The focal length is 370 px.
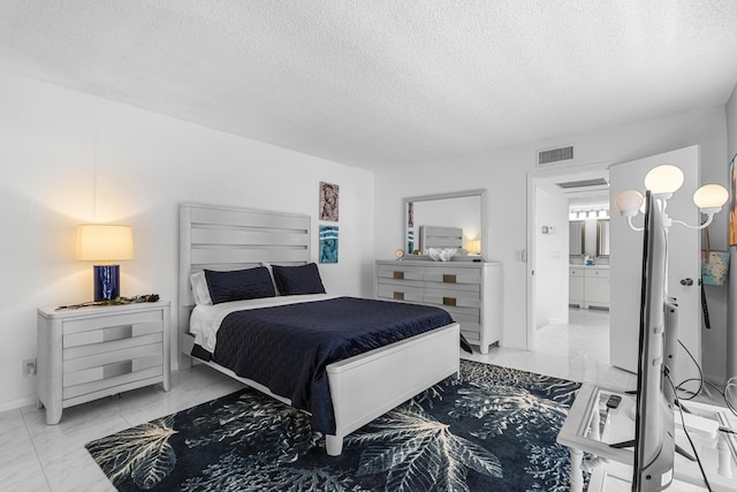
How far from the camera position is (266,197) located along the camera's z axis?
14.4ft

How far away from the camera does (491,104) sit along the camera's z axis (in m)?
3.24

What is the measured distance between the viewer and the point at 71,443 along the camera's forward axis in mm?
2217

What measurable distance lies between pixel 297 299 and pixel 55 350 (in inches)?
75.3

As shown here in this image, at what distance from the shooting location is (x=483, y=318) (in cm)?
412

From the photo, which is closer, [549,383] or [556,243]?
[549,383]

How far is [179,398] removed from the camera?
2896 mm

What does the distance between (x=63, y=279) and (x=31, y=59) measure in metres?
1.60

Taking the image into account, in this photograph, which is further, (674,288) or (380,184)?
(380,184)

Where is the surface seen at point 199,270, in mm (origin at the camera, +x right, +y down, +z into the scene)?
(-1697, 243, 3684)

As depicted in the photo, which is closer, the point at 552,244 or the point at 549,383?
the point at 549,383

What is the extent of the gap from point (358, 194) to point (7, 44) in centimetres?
400

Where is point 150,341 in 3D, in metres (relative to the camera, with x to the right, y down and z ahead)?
(-1.74, 0.76, 2.91)

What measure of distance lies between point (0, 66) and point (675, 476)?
428 cm

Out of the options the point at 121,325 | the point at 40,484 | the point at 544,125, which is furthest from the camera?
the point at 544,125

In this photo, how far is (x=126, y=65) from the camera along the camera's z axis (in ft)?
8.44

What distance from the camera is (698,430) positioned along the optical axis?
4.17ft

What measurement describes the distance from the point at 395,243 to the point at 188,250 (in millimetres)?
2967

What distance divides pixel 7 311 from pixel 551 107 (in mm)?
4677

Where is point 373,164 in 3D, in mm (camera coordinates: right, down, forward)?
(76, -1199, 5371)

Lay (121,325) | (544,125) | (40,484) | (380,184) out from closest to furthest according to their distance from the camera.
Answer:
(40,484)
(121,325)
(544,125)
(380,184)

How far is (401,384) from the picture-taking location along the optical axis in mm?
2588

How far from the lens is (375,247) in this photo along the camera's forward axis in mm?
5867
